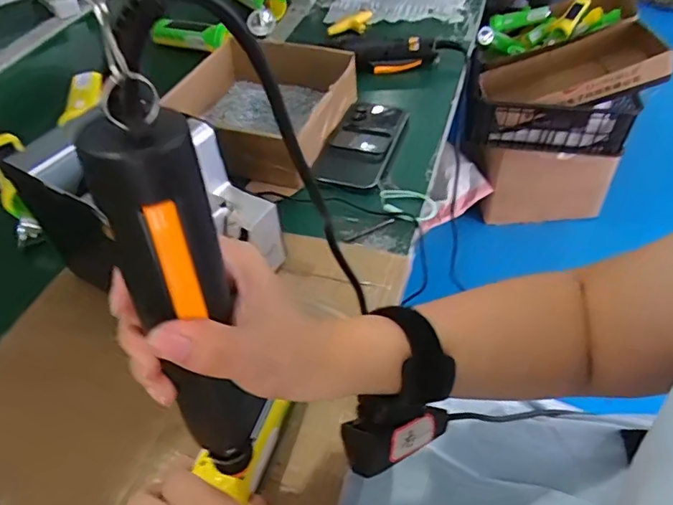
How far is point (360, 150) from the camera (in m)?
0.633
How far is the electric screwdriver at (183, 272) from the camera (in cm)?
20.5
